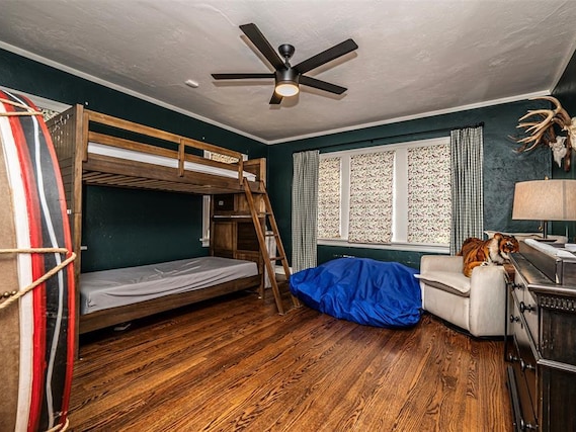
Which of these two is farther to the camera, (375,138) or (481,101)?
(375,138)

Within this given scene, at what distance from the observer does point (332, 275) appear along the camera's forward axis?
335cm

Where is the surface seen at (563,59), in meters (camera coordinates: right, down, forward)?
(2.59, -1.47, 2.53)

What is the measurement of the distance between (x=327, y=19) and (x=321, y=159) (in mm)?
2978

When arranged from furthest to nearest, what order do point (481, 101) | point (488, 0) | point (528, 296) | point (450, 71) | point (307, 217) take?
point (307, 217) → point (481, 101) → point (450, 71) → point (488, 0) → point (528, 296)

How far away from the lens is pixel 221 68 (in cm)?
296

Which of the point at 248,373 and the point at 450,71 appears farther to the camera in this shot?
the point at 450,71

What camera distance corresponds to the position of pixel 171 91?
3.58m

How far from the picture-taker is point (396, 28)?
2226mm

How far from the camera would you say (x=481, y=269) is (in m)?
2.41

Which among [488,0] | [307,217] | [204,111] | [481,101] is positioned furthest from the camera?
[307,217]

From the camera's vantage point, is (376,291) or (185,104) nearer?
(376,291)

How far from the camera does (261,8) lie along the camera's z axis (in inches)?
82.0

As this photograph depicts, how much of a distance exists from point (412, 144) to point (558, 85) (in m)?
1.65

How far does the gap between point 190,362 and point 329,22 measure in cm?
278

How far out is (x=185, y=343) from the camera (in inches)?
95.6

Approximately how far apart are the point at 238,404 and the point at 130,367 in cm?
92

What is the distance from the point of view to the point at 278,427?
146 centimetres

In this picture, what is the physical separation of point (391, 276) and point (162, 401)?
8.05ft

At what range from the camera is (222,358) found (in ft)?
7.08

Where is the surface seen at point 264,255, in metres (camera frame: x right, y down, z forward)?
(-0.26, 0.47, 3.35)

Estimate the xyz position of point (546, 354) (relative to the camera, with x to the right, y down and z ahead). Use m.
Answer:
(0.83, 0.45, 0.87)

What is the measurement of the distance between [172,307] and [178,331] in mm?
302
